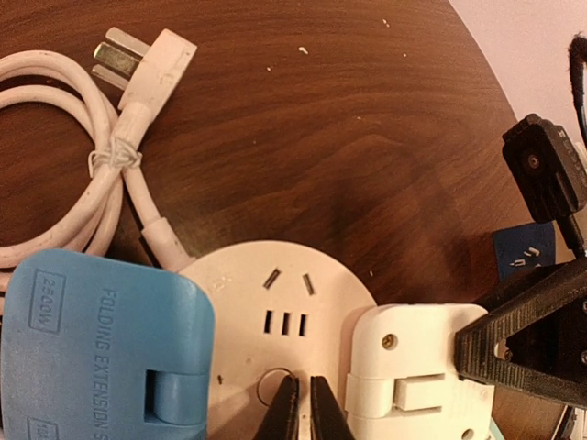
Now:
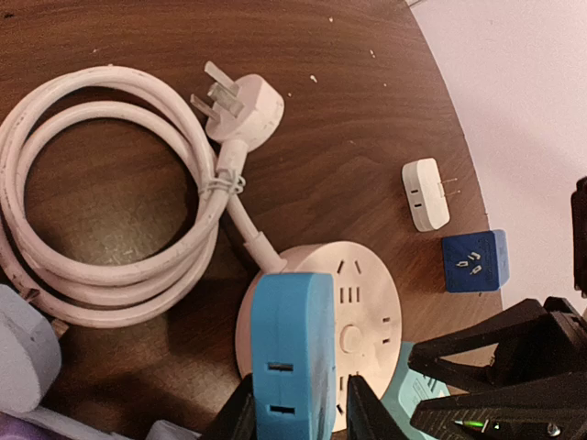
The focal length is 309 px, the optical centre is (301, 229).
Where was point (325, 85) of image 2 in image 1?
[319, 57]
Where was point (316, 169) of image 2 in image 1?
[306, 151]
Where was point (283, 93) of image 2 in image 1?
[259, 68]
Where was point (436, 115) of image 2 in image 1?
[475, 90]
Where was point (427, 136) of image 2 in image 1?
[466, 112]
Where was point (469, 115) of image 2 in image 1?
[516, 91]
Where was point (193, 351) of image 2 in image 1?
hidden
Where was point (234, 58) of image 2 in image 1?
[197, 37]
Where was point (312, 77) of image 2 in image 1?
[301, 49]
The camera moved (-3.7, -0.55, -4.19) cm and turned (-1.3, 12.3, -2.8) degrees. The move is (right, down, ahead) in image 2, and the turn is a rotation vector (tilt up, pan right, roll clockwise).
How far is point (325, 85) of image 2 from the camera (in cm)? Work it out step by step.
Match in image 1: (319, 57)
Lens distortion: too large to triangulate
Depth by eye ≈ 20.9 cm
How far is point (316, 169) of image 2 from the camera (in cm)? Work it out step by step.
Match in image 1: (306, 151)
Lens distortion: small
With the camera's turn undone = (306, 151) rotated by (1.3, -12.3, 2.8) degrees = (243, 141)
Disparity in x = 243 − 316 = -73 px
Pixels from centre = 243 − 301 = -58 px
Depth = (focal length × move right − pixels from centre × move ahead) / disparity = (309 × (-3.7) − (-58) × (-4.19)) / (-73) = (-1143.3 − 243.02) / (-73) = -1386.32 / (-73) = 19.0 cm
